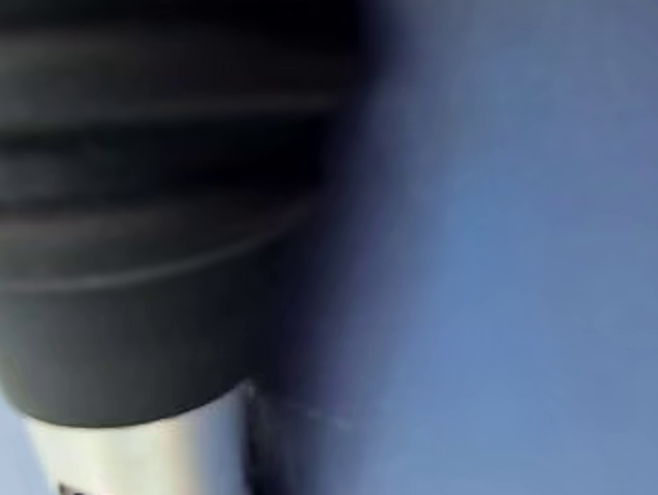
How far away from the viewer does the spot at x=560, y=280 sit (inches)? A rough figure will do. 3 inches, roughly.
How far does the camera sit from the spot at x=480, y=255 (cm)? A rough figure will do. Roughly 7 centimeters from the viewpoint.
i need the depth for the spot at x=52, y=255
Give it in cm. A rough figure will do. Approximately 7 centimeters.
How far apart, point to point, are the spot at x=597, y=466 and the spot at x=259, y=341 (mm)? Best guess: 51 millimeters.
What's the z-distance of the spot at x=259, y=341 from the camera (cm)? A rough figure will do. I'd say 8 centimeters.
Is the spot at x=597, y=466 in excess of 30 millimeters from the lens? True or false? true
